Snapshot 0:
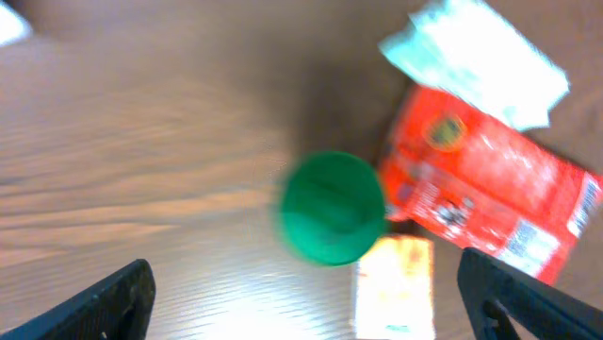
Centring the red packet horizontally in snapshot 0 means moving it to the left.
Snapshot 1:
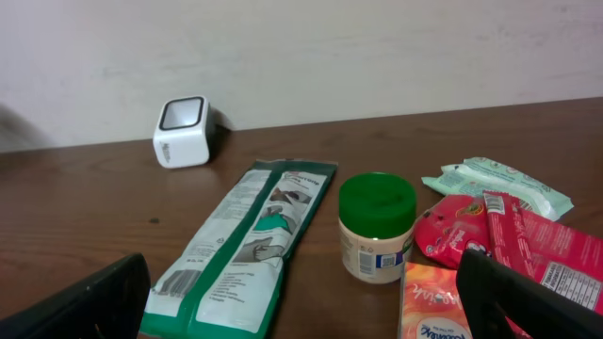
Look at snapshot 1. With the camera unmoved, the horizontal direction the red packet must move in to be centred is left.
